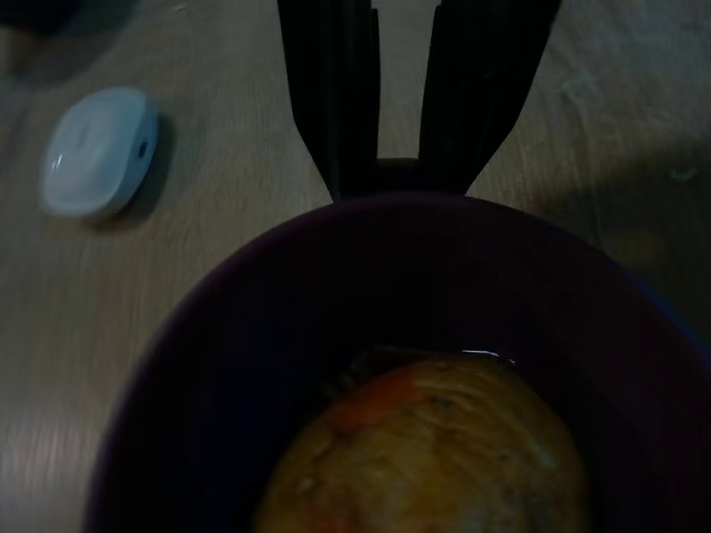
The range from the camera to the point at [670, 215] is 14.4 cm.
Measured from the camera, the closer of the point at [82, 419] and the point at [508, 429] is the point at [508, 429].
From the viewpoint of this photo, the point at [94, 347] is 17.9 cm away.
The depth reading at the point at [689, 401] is 7.0 cm.
